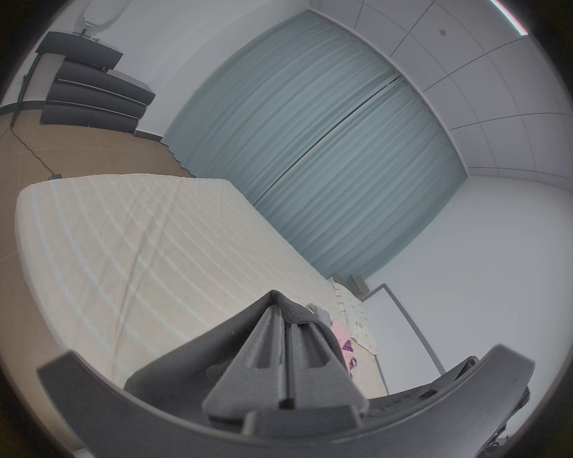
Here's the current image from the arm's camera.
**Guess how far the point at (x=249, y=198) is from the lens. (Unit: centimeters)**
Along the camera's viewing axis, the point at (x=249, y=198) is 172 cm out.

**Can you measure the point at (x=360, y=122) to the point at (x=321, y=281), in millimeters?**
Going straight from the point at (x=360, y=122) to the point at (x=321, y=281) covers 1737 mm.

